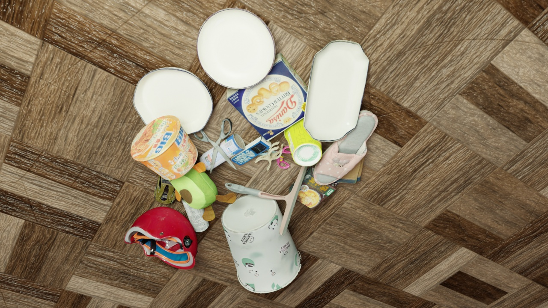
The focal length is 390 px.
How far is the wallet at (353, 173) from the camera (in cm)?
122.6
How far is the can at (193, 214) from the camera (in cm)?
129.3
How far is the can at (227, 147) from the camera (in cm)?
115.2
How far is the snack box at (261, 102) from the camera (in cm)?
105.7
